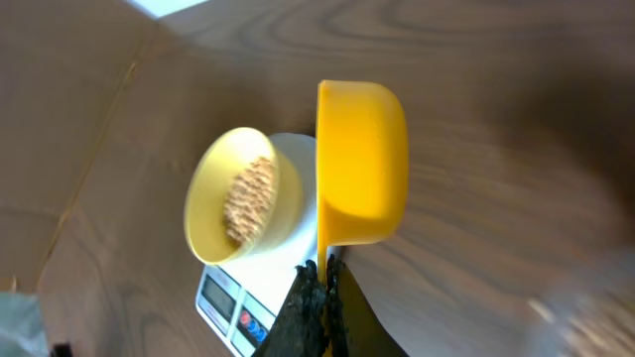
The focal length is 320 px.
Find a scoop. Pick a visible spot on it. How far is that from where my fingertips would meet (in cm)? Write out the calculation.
Where the fingertips would meet: pixel (313, 295), depth: about 9.5 cm
Scoop: pixel (362, 163), depth: about 10.0 cm
Forward = object depth - fingertip depth = 10.0 - 9.5 = 0.5 cm
Right of the fingertips: about 1.5 cm
Down from the fingertips: about -3.9 cm
Total distance = sqrt(forward^2 + right^2 + down^2) = sqrt(0.5^2 + 1.5^2 + (-3.9)^2) = 4.2 cm
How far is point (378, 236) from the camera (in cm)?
10.5
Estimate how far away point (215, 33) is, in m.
0.609
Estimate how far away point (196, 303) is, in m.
0.365
